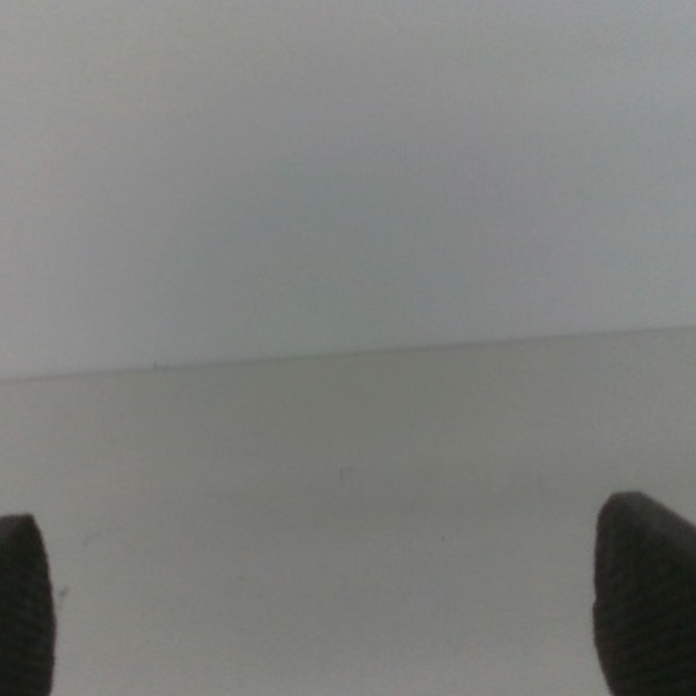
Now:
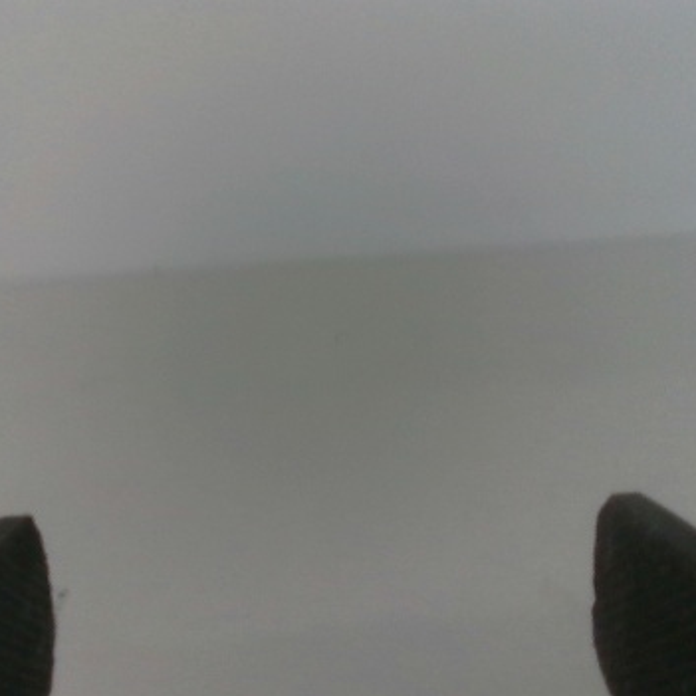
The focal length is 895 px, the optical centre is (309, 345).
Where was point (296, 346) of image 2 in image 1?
[303, 486]
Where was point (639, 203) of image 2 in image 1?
[651, 306]
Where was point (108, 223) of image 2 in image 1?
[110, 328]
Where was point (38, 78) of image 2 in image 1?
[37, 195]
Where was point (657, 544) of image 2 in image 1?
on the gripper
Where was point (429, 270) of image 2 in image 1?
[436, 374]
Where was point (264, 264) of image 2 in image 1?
[269, 362]
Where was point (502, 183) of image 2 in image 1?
[512, 288]
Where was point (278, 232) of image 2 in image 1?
[283, 335]
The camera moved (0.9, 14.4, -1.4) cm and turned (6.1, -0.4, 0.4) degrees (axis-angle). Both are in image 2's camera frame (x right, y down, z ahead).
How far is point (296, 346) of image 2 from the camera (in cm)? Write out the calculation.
In image 1: (303, 486)
Lens distortion: small
Corrected for the turn = (303, 486) rotated by (-6.1, 0.4, -0.4) degrees = (311, 586)
Disparity in y = 586 − 346 = 240 px
Pixels from centre = 586 − 345 = 241 px
Depth = (focal length × move down − pixels from centre × move ahead) / disparity = (895 × 14.4 − 241 × (-1.4)) / 240 = (12888 − (-337.4)) / 240 = 13225.4 / 240 = 55.1 cm
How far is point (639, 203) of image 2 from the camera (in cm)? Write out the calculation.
In image 1: (651, 306)
Lens distortion: small
Corrected for the turn = (651, 306) rotated by (-6.1, 0.4, -0.4) degrees = (659, 399)
Disparity in y = 399 − 203 = 196 px
Pixels from centre = 399 − 345 = 54 px
Depth = (focal length × move down − pixels from centre × move ahead) / disparity = (895 × 14.4 − 54 × (-1.4)) / 196 = (12888 − (-75.6)) / 196 = 12963.6 / 196 = 66.1 cm
